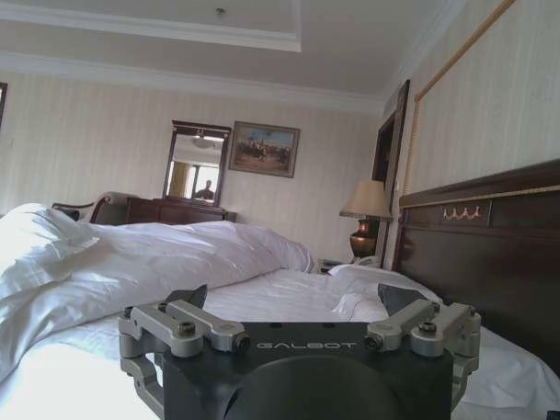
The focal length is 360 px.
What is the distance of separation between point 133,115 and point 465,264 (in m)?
4.226

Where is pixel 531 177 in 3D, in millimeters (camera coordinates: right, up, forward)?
(754, 97, 1080)

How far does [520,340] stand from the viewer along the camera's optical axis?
1049 millimetres

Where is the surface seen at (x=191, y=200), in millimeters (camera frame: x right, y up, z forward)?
(-1074, 113, 4369)

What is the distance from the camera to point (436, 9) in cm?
244.4

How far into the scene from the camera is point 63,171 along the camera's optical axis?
14.849ft

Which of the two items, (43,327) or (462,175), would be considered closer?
(43,327)

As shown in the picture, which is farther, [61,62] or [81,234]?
[61,62]

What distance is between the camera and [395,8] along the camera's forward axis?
2.522 m

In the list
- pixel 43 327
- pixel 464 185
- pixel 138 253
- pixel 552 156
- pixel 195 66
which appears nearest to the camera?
pixel 43 327

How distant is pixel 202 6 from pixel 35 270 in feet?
9.532

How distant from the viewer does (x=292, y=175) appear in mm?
4328

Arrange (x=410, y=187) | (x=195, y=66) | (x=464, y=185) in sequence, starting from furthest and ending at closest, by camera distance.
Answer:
1. (x=195, y=66)
2. (x=410, y=187)
3. (x=464, y=185)

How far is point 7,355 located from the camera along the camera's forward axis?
0.728 m

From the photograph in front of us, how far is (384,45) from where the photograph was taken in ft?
10.032

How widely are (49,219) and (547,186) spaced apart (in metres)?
1.411

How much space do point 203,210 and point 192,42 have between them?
1.709m

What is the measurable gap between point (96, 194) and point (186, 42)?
222.6 centimetres

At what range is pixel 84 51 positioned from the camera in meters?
4.146

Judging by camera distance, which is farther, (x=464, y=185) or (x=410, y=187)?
(x=410, y=187)

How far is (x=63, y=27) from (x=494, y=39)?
3.846m

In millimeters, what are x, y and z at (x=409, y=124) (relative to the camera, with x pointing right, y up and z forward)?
(1040, 688, 2890)

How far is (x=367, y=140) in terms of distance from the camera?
4.280m
